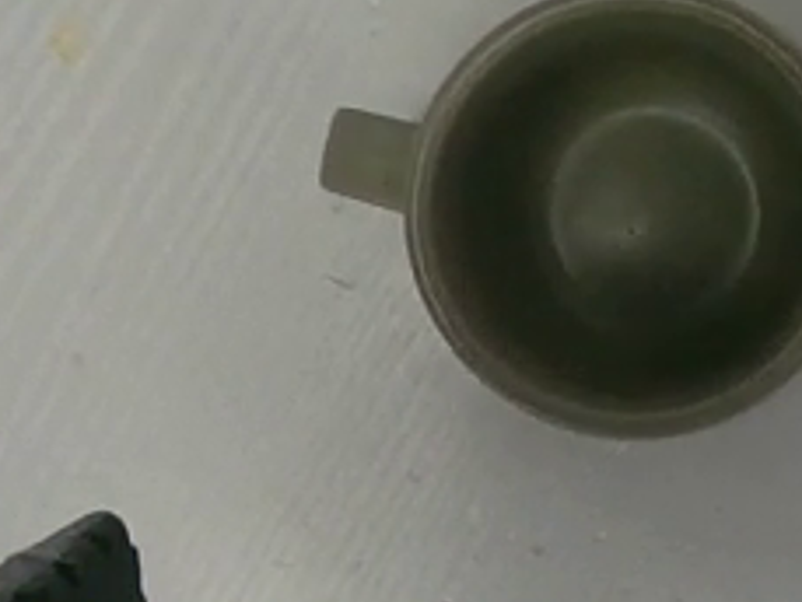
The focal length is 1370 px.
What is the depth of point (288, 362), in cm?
26.2
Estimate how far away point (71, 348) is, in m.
0.27
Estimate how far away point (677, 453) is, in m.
0.25
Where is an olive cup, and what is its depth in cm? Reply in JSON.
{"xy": [632, 208], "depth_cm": 24.2}
